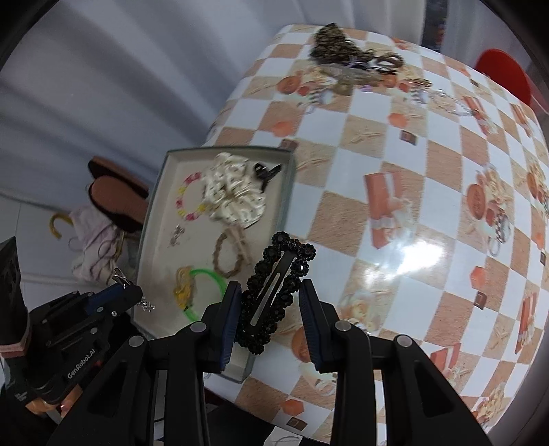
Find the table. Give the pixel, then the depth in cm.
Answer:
(395, 178), 22.8 cm

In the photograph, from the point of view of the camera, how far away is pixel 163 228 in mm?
316

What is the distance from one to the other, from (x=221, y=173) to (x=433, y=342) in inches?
13.71

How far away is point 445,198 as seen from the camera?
7.90 inches

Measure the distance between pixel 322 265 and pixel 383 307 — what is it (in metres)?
0.09

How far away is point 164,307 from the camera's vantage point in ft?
0.96

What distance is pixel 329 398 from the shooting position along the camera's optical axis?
20.4 cm

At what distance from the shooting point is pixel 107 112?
32.6 cm

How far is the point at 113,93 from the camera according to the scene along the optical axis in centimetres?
30.5

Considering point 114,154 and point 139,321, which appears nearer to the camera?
point 139,321

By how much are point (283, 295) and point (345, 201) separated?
0.17m

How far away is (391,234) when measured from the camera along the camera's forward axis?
0.22m

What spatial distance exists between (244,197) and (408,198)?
0.21 metres

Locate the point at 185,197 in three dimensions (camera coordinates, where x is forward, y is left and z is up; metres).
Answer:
(0.309, 0.130, 0.058)

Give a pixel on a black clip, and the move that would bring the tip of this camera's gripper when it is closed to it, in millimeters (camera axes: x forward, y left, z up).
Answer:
(275, 292), offset (-14, -2, 4)

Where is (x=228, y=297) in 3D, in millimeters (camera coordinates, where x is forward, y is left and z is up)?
(97, 20, -30)

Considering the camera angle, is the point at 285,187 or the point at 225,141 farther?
the point at 225,141

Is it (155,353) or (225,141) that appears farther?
(225,141)

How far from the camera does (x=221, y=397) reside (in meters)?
0.24
